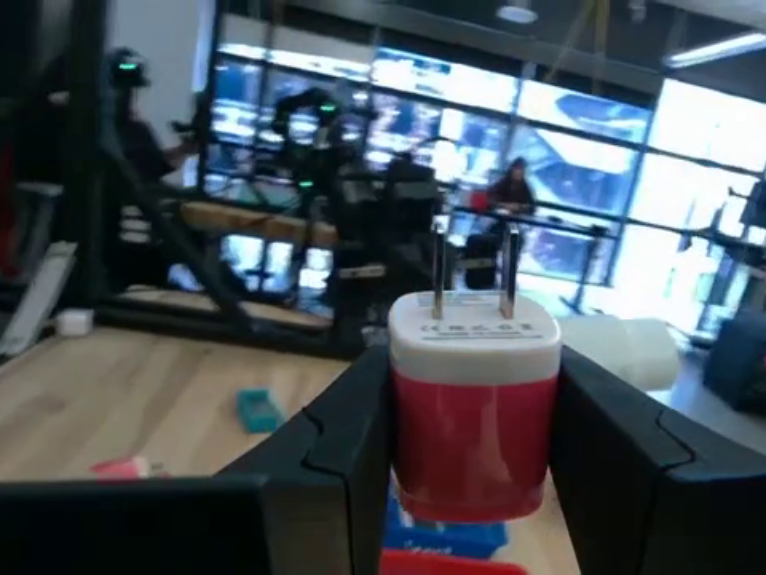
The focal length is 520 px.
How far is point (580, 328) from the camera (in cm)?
60.1
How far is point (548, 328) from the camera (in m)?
0.10
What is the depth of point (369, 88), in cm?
407.2
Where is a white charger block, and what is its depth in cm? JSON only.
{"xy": [72, 318], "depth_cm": 64.0}
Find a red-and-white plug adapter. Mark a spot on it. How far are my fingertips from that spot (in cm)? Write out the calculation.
Where the fingertips would meet: at (476, 371), depth ≈ 10.9 cm
Red-and-white plug adapter: at (473, 350), depth ≈ 8.7 cm
Ahead = object depth - fingertip depth = 8.7 - 10.9 = -2.2 cm
Right of the fingertips ≈ -0.3 cm
Down from the fingertips ≈ -0.7 cm
Straight-line distance = sqrt(ahead^2 + right^2 + down^2) = sqrt((-2.2)^2 + (-0.3)^2 + (-0.7)^2) = 2.3 cm
